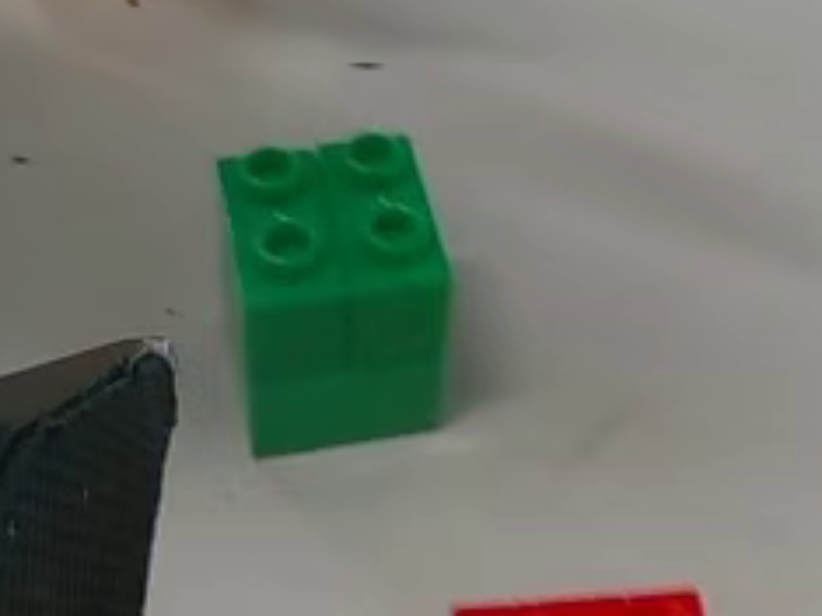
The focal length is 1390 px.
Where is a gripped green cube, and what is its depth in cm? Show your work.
Pixel: (341, 267)
Endpoints: (325, 149), (361, 438)
Size in the image = sqrt((361 - 325)**2 + (438 - 149)**2) = 291 px
True size ~ 4.4 cm
Distance from the camera = focal length * true size / size in the image = 1390 * 4.4 / 291 = 21.0 cm
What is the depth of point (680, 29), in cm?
29.6
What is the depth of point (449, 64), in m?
0.280
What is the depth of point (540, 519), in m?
0.209
